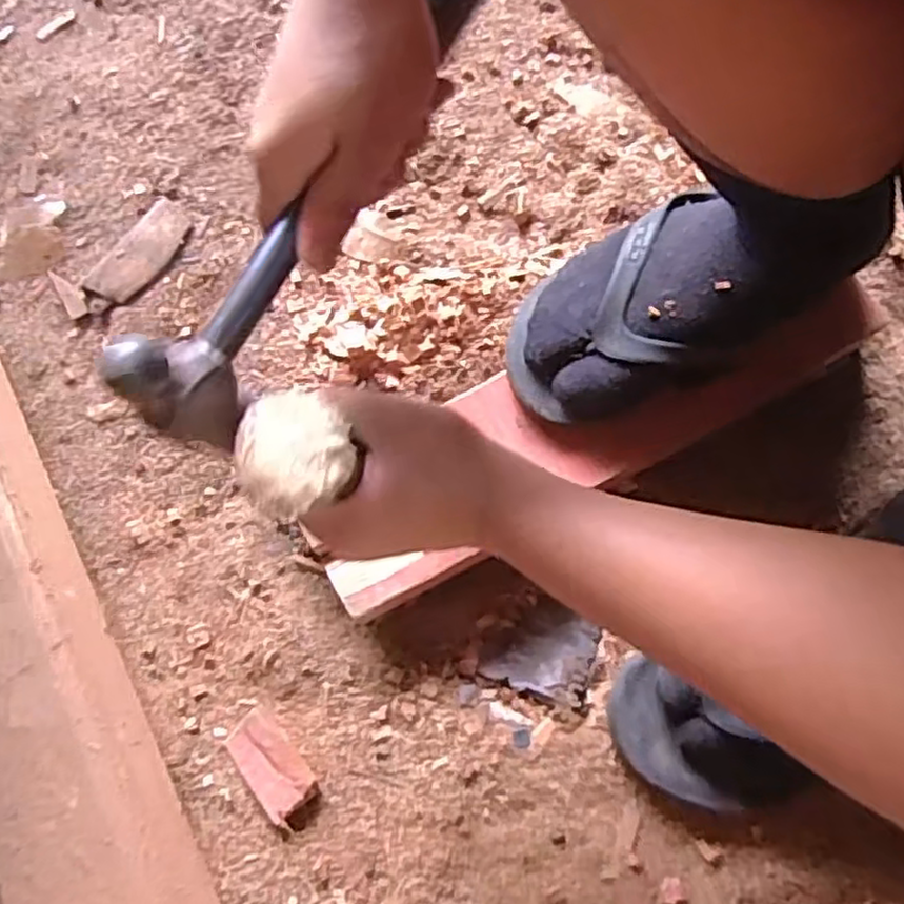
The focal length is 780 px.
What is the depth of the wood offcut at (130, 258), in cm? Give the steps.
Opposite edges: (185, 208), (98, 298)
Actual size ~ 9.6 cm
Size in the image = sqrt((185 - 98)**2 + (298 - 208)**2) = 125 px
Distance from the camera = focal length * actual size / size in the image = 780 * 9.6 / 125 = 59.9 cm
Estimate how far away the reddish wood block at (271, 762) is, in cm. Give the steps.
Opposite edges: (240, 720), (303, 814)
Actual size ~ 7.3 cm
Size in the image = sqrt((303 - 240)**2 + (814 - 720)**2) = 113 px
Distance from the camera = focal length * actual size / size in the image = 780 * 7.3 / 113 = 50.4 cm
